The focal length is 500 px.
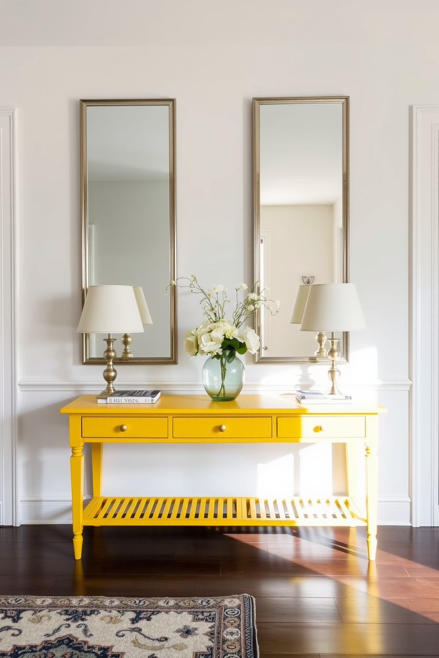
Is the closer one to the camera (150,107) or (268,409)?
(268,409)

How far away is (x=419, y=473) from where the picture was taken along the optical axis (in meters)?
2.84

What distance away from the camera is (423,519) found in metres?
2.83

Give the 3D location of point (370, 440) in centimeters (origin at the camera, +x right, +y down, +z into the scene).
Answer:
(72, 53, 241)

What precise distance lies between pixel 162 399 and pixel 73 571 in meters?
0.90

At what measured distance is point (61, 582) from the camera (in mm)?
2221

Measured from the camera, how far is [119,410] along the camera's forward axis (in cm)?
241

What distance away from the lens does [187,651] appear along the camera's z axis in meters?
1.74

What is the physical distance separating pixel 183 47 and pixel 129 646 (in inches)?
114

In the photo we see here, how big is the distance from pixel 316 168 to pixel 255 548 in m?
2.05

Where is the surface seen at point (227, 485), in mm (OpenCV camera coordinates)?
(44, 894, 2873)

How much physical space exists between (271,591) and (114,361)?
144 cm

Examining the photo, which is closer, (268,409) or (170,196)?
(268,409)

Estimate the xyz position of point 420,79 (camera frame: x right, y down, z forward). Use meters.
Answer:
(1.12, -1.38, 2.79)

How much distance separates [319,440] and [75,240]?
5.67ft

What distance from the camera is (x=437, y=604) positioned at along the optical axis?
203cm

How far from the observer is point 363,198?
282 cm

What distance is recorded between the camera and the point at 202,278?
9.35 feet

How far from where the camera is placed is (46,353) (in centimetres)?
290

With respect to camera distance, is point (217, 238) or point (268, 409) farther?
point (217, 238)

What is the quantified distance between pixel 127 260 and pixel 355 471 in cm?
174
